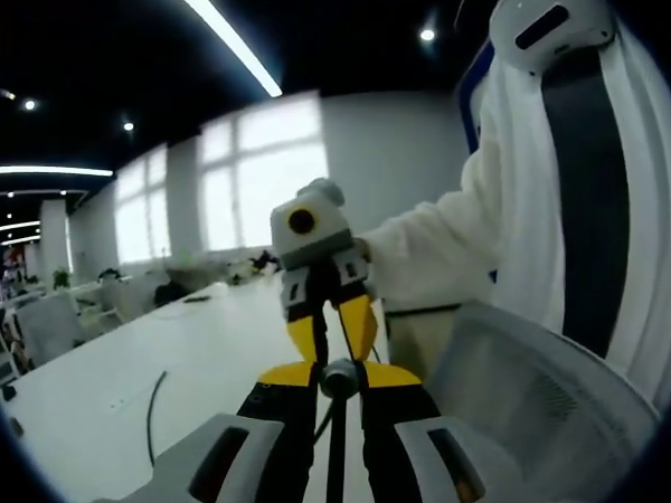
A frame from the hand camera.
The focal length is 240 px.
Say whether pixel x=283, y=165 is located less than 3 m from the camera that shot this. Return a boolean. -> true
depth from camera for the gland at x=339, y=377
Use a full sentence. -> Looking through the camera, the gland at x=339, y=377 is about 0.11 m away.
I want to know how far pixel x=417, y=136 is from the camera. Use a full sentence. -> Judging by eye, pixel x=417, y=136 is 2.25 m from the camera.
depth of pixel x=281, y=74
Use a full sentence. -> Judging by eye, pixel x=281, y=74 is 2.11 m from the camera.
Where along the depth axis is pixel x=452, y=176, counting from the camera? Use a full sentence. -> From the lens, pixel x=452, y=176 is about 2.26 m away.
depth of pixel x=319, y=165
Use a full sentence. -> Pixel x=319, y=165 sits 2.43 m from the camera.
